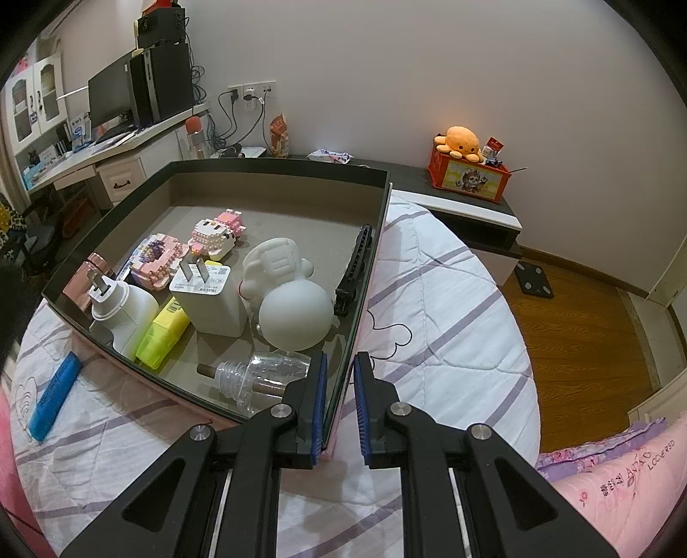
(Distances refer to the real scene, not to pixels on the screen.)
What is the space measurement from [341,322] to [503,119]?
1281 mm

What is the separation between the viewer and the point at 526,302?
3.686ft

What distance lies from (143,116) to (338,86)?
0.852m

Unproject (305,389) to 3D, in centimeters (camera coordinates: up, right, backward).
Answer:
(-3.4, -1.2, -9.1)

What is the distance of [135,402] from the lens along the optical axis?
0.137m

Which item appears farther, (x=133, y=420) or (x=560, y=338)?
(x=560, y=338)

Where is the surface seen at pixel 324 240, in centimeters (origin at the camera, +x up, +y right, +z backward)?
(5.0, -1.3, -24.4)

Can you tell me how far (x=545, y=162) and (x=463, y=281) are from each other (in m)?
1.338

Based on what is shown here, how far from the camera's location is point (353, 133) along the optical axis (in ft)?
3.433

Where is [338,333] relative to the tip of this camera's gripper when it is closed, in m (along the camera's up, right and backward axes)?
(0.011, -0.001, -0.046)

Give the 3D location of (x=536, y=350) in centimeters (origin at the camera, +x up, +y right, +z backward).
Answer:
(-25.6, 90.6, -94.7)

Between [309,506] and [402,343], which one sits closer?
[309,506]

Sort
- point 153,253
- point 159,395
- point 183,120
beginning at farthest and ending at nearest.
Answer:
point 183,120, point 153,253, point 159,395

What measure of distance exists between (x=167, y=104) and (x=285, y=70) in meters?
0.535

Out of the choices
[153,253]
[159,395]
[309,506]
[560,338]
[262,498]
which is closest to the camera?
[262,498]

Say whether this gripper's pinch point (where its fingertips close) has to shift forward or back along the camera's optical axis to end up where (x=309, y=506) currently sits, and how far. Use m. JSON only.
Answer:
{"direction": "back", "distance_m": 0.021}

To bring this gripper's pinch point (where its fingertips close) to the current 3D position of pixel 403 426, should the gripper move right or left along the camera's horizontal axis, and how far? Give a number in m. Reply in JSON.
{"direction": "right", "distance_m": 0.018}

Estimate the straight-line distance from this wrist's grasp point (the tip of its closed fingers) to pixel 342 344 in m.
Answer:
0.041

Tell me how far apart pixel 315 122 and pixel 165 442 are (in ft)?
4.133

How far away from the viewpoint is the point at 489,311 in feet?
0.645

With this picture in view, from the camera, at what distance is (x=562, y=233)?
3.846 feet

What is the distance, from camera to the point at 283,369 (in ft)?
0.465

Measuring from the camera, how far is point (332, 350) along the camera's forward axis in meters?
0.168

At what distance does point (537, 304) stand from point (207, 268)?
1.498m

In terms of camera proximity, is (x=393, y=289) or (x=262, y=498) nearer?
(x=262, y=498)

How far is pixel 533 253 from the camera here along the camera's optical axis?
132.5cm

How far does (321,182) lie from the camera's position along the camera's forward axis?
0.250 m
